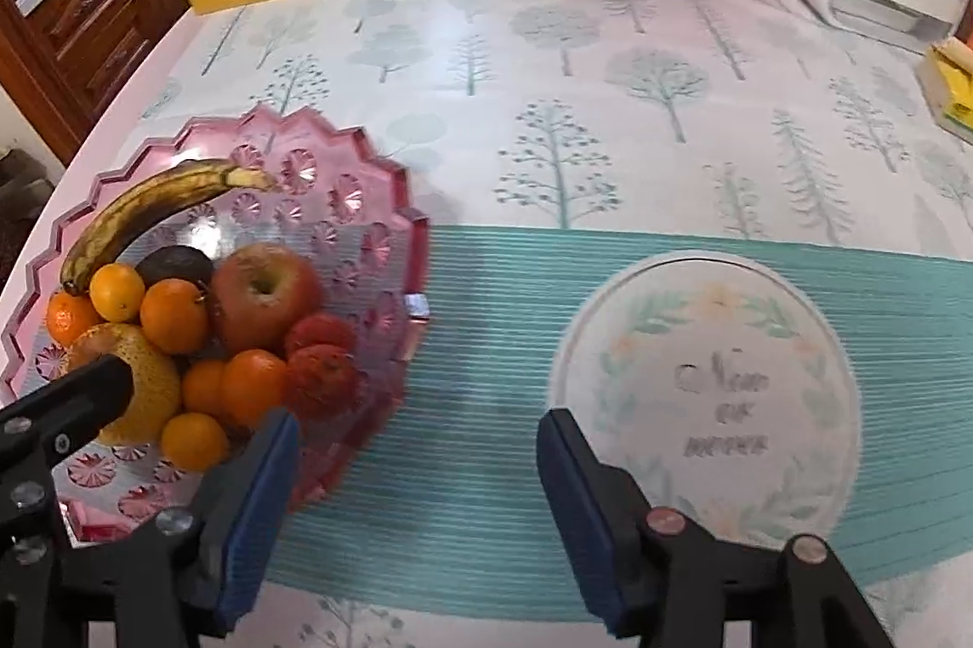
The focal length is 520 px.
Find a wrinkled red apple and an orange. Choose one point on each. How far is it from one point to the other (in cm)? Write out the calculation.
Wrinkled red apple: pixel (267, 287), depth ≈ 26.2 cm
Orange: pixel (116, 287), depth ≈ 24.7 cm
Gap across the image ≈ 8.5 cm
Depth gap = 26.2 - 24.7 = 1.5 cm
Straight-line distance = √(gap across the image² + depth gap²) = √(8.5² + 1.5²) = 8.6 cm
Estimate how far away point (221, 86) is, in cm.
46.7
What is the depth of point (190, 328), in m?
0.250
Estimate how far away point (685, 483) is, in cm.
23.2
